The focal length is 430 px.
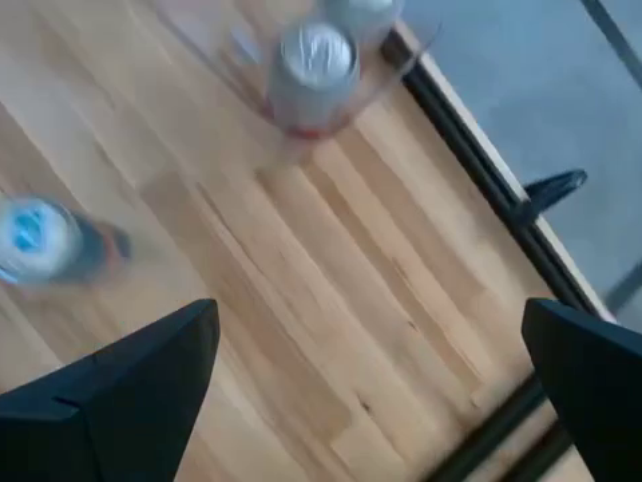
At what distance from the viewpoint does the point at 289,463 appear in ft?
1.28

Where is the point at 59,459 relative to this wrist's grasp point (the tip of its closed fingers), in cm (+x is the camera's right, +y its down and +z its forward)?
(-4.7, 0.9, -5.4)

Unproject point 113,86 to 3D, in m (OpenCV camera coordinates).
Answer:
(-0.187, -0.139, 0.396)

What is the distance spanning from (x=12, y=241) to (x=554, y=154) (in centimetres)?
156.1

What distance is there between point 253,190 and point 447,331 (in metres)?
0.23

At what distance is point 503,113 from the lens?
1.42 m

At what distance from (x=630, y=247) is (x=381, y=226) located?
1.45 metres

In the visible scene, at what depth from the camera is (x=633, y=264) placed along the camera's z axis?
4.784ft

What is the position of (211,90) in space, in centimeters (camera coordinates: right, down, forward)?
(-10.2, -14.1, 41.1)

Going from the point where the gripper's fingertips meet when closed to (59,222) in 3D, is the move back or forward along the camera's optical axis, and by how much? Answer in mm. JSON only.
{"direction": "forward", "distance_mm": 146}

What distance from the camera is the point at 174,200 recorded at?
0.40 metres

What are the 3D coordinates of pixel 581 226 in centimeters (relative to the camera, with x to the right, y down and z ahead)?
(88.3, -4.8, 143.4)

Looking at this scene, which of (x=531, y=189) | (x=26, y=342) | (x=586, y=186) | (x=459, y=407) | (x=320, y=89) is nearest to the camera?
(x=320, y=89)

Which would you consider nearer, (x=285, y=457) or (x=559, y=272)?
(x=285, y=457)

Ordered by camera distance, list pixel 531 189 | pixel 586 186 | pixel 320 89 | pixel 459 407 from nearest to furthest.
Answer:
pixel 320 89 < pixel 459 407 < pixel 531 189 < pixel 586 186

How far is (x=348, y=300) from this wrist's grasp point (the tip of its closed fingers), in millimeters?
308

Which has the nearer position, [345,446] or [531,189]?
[345,446]

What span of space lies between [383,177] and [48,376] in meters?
0.39

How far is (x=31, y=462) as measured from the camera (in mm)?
51

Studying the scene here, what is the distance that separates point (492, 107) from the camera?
1416mm

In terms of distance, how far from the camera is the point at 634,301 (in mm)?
1447

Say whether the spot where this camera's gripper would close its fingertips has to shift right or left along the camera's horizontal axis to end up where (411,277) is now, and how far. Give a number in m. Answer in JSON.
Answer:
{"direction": "right", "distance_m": 0.075}

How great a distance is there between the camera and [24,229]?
0.825 feet

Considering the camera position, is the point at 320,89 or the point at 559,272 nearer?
the point at 320,89

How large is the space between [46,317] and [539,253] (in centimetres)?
46.5

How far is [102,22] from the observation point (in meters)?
0.40

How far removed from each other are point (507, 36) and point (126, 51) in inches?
56.30
